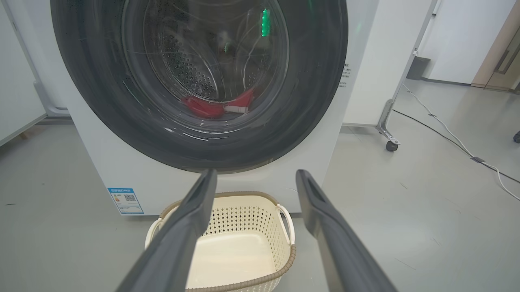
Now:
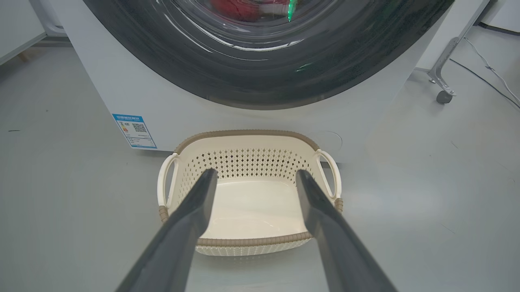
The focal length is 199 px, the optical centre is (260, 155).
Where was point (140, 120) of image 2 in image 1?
[131, 191]
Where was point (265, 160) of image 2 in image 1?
[238, 217]
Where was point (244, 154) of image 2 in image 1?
[220, 213]
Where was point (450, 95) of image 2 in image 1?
[395, 144]
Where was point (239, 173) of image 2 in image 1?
[216, 230]
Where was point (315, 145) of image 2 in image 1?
[275, 201]
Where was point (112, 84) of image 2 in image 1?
[111, 164]
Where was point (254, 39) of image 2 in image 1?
[219, 129]
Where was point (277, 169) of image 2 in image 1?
[249, 223]
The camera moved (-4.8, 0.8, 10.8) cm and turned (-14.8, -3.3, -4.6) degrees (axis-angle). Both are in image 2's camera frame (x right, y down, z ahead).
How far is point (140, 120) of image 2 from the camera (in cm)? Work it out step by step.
Match in image 1: (131, 191)
Lens distortion: small
Corrected for the turn = (131, 191) rotated by (14.8, 3.3, 4.6) degrees = (147, 129)
Shift in y = 129 - 120 = 9 px, too small to triangulate
Estimated depth ≈ 43.0 cm
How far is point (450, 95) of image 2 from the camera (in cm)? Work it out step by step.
Match in image 1: (395, 144)
Lens distortion: too large to triangulate
Estimated depth ≈ 81.3 cm
